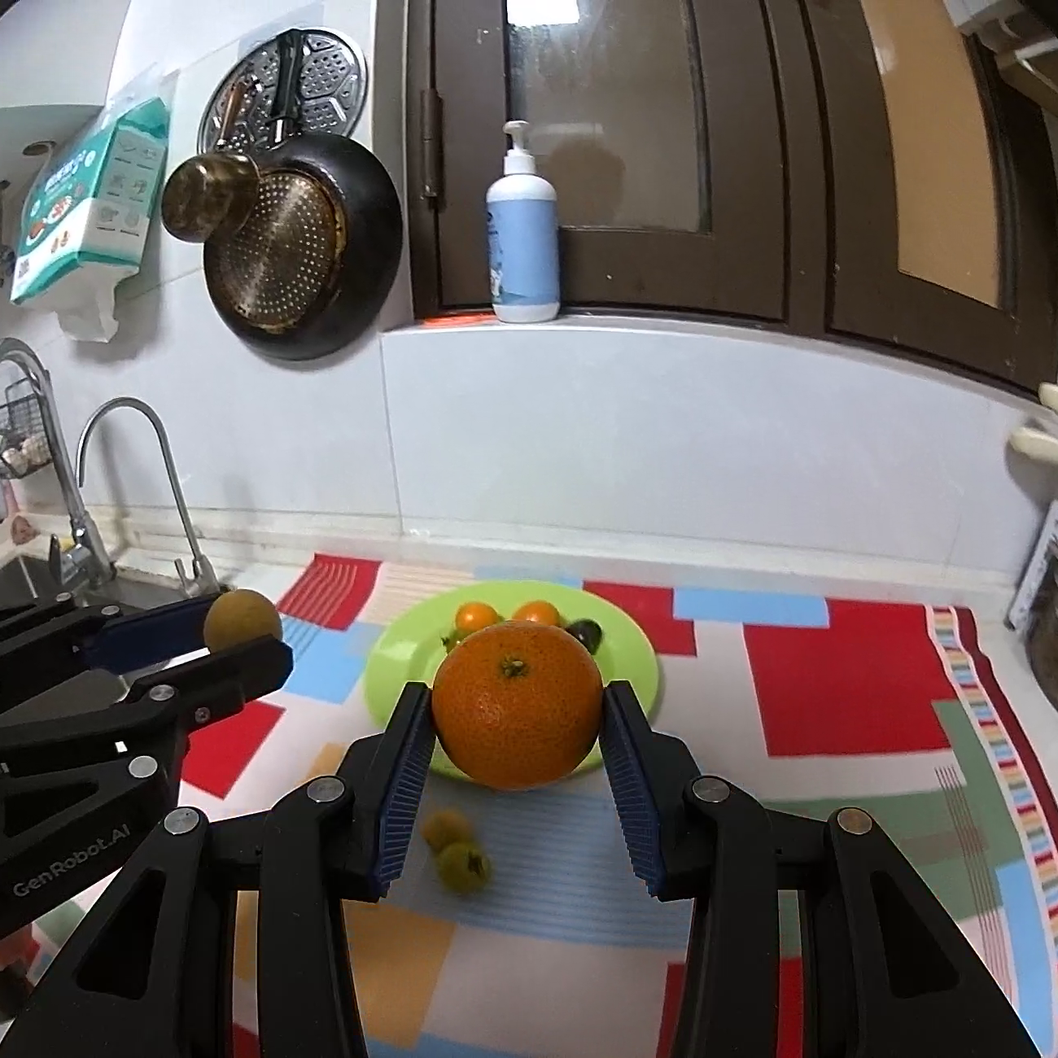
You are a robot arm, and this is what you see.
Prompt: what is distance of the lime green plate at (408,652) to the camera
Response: Approx. 0.388 m.

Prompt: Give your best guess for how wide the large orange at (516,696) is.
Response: Approx. 0.038 m.

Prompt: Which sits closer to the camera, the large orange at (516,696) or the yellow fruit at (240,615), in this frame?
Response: The large orange.

